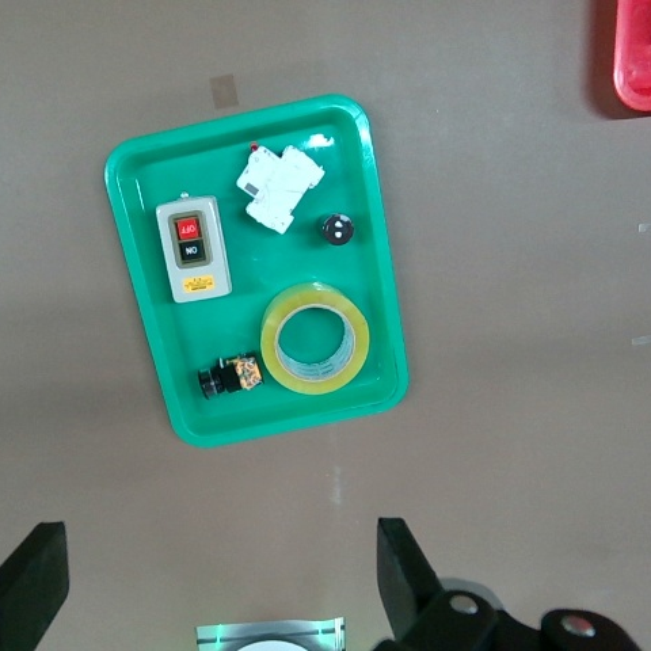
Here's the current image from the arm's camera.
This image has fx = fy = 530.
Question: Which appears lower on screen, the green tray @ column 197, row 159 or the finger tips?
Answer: the finger tips

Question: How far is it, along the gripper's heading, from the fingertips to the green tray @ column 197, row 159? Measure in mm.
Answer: 389 mm

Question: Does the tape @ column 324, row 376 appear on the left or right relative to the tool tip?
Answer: right

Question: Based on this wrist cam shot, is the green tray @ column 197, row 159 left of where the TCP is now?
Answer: yes

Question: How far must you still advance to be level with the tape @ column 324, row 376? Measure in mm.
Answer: 388 mm

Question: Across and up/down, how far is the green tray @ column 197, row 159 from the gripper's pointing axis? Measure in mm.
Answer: 52 mm to the left, 204 mm up

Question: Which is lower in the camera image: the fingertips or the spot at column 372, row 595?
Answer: the spot at column 372, row 595

